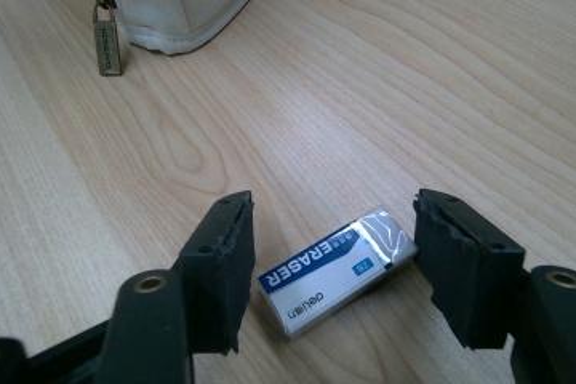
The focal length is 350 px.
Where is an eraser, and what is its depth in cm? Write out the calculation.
Pixel: (336, 268)
Edge pixels: (273, 310), (399, 225)
Span in pixels = sqrt((399 - 273)^2 + (310 - 225)^2) = 152 px
True span: about 4.2 cm
Distance from the camera = focal length * true span / span in pixels = 350 * 4.2 / 152 = 9.7 cm
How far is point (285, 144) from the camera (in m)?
0.131
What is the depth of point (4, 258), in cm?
10.8
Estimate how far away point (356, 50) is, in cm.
15.9
